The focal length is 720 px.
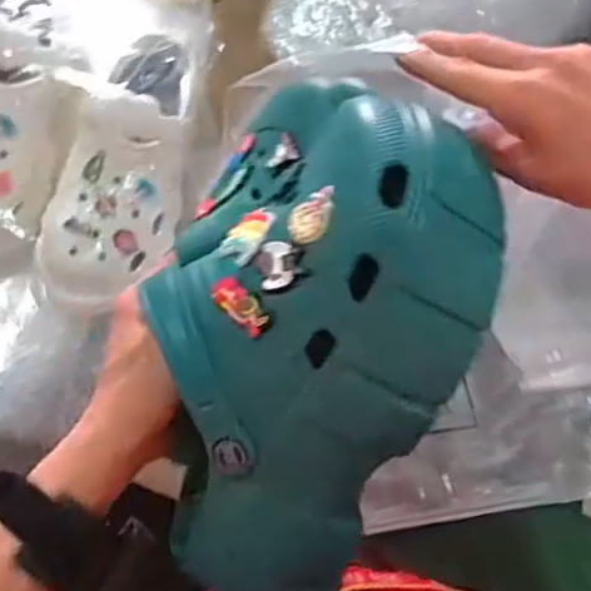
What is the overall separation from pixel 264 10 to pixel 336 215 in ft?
1.663

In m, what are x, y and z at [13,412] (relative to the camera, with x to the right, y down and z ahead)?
(-0.252, 0.101, 0.636)

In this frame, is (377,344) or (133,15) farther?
(133,15)

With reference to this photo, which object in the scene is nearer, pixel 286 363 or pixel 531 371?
pixel 286 363

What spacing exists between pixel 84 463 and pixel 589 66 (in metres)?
0.296

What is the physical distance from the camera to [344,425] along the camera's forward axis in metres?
0.338

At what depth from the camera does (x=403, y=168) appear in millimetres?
312

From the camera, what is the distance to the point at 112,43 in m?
0.706

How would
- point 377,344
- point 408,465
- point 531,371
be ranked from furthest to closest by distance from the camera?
point 408,465 → point 531,371 → point 377,344

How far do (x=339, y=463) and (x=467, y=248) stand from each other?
113 mm

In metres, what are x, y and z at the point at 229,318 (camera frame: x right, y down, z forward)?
(-0.032, 0.009, 0.333)

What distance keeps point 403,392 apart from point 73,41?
0.545 m

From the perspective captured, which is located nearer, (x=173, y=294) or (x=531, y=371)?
(x=173, y=294)

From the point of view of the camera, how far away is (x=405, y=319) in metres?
0.319

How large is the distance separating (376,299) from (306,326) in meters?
0.033

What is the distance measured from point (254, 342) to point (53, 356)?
38.3 centimetres

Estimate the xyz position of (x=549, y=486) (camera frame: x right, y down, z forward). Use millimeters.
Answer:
(208, 153, 670)

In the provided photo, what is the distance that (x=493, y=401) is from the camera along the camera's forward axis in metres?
0.672

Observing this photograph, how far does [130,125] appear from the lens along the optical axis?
1.910 feet

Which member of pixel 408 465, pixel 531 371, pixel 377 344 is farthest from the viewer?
pixel 408 465

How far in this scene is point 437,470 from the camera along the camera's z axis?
0.665 meters

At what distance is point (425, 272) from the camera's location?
12.22 inches

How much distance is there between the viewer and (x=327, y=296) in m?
0.319
